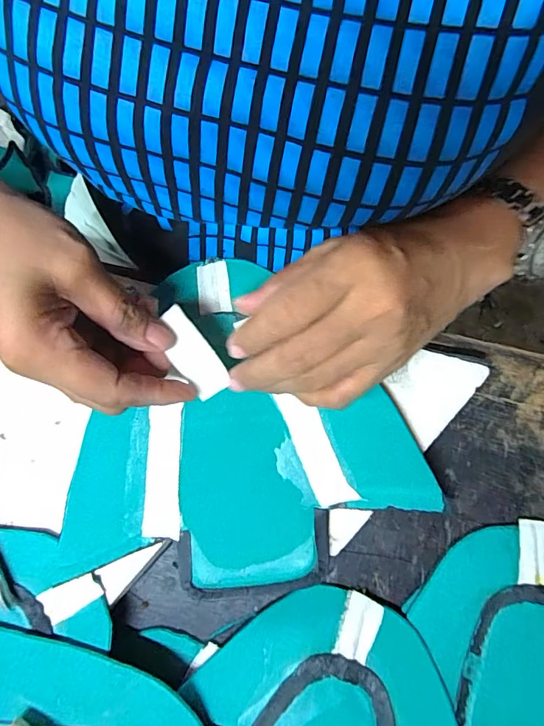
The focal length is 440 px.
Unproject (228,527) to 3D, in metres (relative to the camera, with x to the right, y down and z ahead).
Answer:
(-0.026, 0.094, 0.259)

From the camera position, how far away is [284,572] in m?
0.26

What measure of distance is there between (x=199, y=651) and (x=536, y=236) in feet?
0.98

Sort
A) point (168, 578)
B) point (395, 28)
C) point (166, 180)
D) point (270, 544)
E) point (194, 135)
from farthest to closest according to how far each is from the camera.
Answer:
point (168, 578) → point (270, 544) → point (166, 180) → point (194, 135) → point (395, 28)

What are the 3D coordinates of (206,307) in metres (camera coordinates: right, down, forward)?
(-0.041, -0.035, 0.270)

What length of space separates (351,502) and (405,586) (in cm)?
7.0

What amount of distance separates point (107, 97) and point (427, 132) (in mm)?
123

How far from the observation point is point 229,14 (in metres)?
0.15

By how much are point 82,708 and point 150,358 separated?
19.6 cm

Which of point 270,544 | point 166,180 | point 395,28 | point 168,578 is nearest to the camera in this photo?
point 395,28

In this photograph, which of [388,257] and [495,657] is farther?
[495,657]

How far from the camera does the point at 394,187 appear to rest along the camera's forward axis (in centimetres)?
17.1

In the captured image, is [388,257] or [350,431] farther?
[350,431]

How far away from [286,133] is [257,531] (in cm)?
20.7

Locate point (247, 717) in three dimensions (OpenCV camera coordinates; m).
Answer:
(-0.014, 0.197, 0.257)

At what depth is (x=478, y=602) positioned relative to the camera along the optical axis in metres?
0.27

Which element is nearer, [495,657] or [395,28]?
[395,28]

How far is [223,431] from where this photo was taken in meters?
0.26

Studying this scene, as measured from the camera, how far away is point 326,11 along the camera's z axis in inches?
5.53

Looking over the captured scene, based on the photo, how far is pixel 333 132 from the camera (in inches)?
6.28

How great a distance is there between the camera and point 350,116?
0.15 metres

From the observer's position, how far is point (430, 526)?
283mm

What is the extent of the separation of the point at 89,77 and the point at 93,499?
21.5cm
